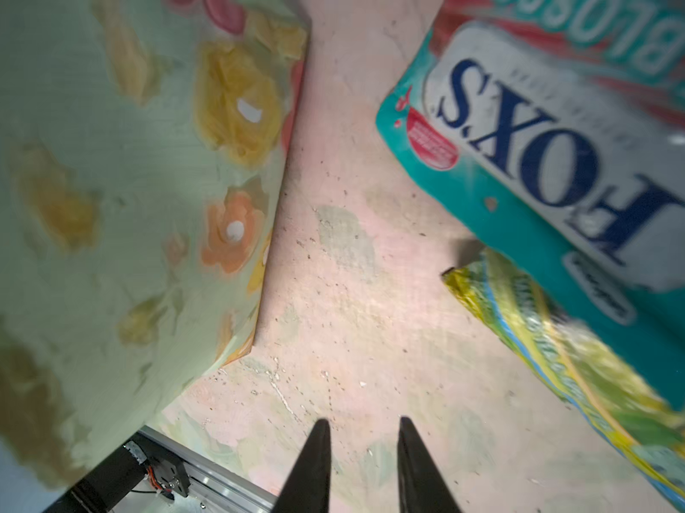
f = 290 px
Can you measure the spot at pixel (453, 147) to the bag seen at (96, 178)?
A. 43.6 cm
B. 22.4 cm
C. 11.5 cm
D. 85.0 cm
C.
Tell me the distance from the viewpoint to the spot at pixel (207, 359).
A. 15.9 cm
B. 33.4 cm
A.
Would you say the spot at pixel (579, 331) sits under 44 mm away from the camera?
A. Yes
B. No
B.
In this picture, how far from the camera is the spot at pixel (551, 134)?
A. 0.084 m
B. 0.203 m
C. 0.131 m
A.
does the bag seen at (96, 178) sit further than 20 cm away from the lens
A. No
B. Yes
A.
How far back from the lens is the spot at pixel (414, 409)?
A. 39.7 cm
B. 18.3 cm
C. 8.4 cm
B.
